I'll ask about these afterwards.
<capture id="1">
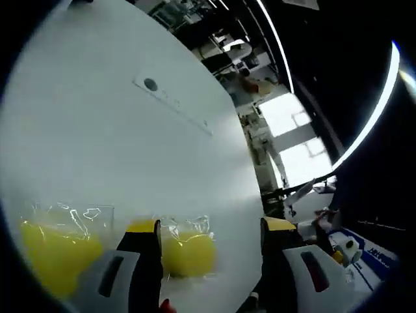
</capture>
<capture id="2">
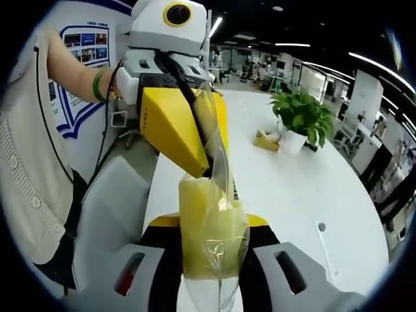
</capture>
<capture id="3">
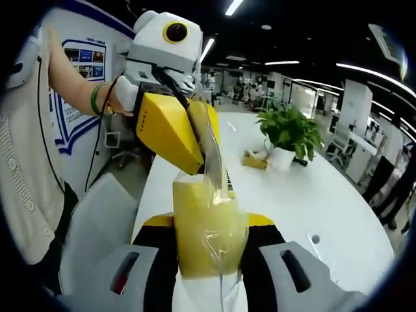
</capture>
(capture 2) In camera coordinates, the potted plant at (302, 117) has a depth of forty-seven centimetres.
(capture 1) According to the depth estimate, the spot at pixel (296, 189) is eighty-five centimetres from the camera.
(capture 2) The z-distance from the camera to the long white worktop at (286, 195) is forty-five centimetres.
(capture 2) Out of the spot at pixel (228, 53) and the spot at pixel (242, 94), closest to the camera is the spot at pixel (242, 94).
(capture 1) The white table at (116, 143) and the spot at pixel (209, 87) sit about sixty-one centimetres from each other.
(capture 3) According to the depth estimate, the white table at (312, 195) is forty-nine centimetres from the camera.
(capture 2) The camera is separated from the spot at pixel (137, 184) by forty-one centimetres.
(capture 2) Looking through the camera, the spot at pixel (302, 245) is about twenty-eight centimetres away.
